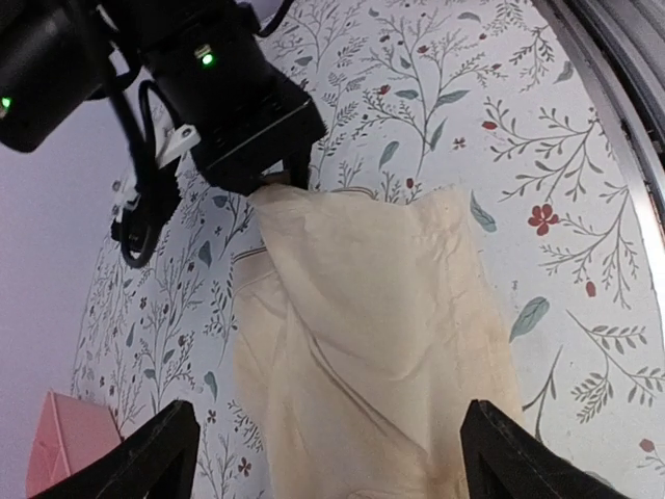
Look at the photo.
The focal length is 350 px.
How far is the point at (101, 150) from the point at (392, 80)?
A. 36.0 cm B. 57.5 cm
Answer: B.
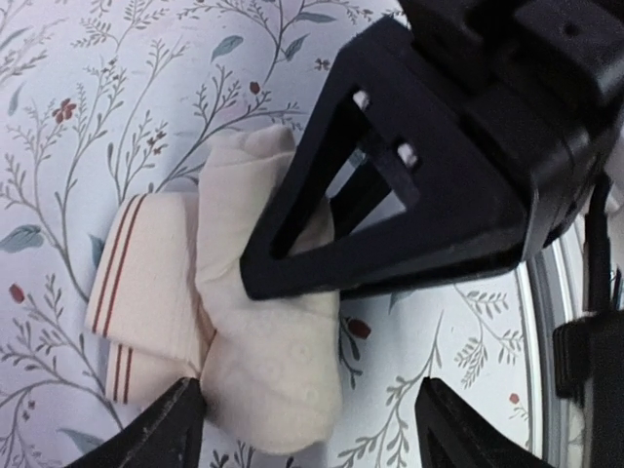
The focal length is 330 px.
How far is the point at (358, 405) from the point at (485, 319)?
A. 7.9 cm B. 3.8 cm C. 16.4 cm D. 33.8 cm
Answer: A.
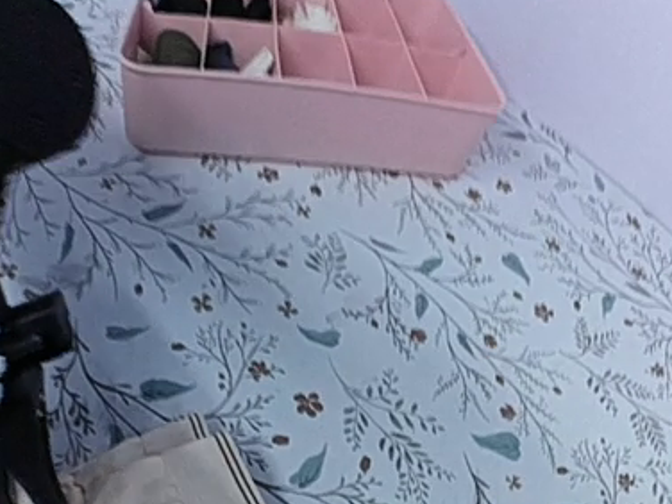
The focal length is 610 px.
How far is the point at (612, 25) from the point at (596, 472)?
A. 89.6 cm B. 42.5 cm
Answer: B.
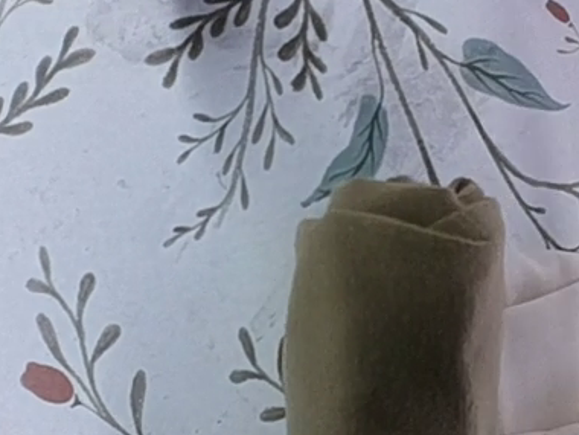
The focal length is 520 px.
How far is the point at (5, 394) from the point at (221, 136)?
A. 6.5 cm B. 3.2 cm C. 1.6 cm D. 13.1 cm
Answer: A.
